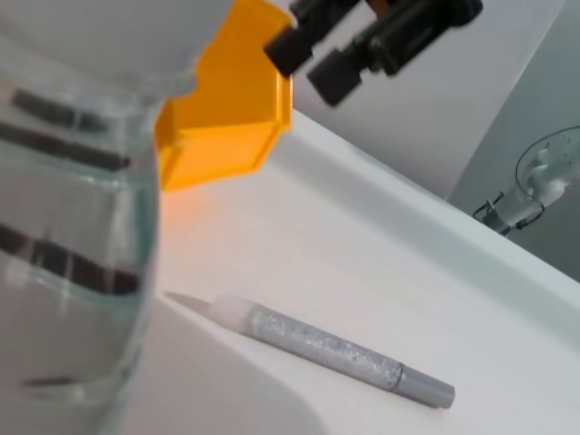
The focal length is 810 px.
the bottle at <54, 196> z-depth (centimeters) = 10
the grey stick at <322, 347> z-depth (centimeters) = 39
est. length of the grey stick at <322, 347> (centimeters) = 14
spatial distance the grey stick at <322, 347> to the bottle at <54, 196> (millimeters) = 315
